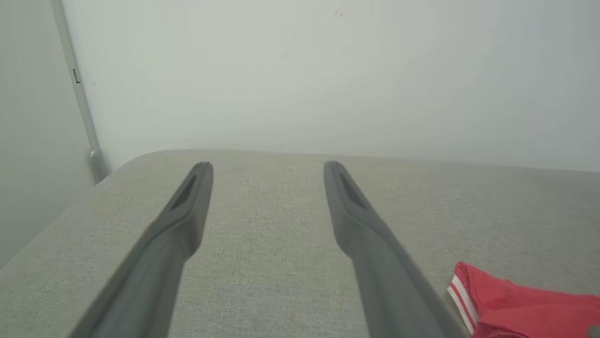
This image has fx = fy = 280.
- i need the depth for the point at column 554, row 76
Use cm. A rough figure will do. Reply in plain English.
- The z-distance from the camera to the point at column 554, row 76 is 65 cm.
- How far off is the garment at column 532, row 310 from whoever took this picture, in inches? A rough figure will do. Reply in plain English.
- The garment at column 532, row 310 is at a depth of 10 in.
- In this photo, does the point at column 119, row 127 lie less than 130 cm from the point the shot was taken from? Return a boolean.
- True
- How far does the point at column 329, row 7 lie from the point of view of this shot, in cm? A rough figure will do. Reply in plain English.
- From the viewpoint of this photo, the point at column 329, row 7 is 60 cm away.
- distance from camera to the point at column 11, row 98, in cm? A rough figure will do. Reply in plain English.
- The distance from the camera to the point at column 11, row 98 is 50 cm.
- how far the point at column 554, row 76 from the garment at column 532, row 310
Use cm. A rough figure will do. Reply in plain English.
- distance from the point at column 554, row 76 to the garment at column 532, row 310 is roughly 66 cm
